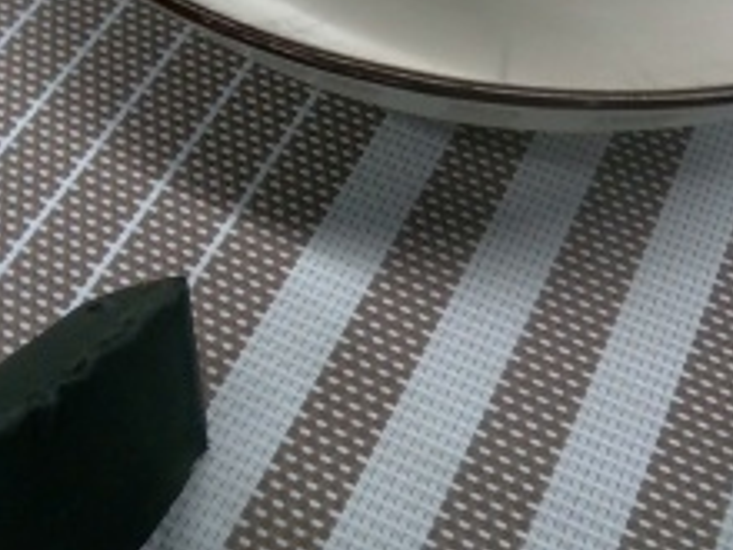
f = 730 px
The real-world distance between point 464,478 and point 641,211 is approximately 4.7 centimeters.
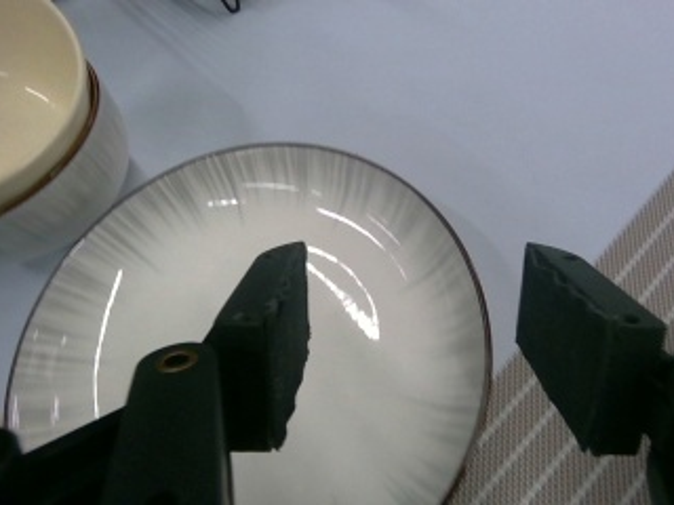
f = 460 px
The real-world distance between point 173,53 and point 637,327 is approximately 33.2 centimeters.
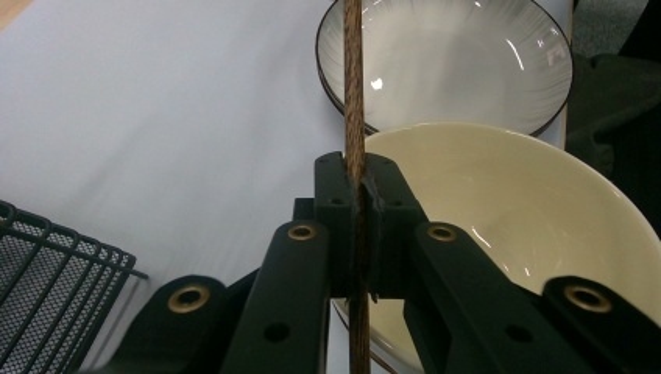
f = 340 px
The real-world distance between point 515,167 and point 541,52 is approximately 14.5 centimeters.
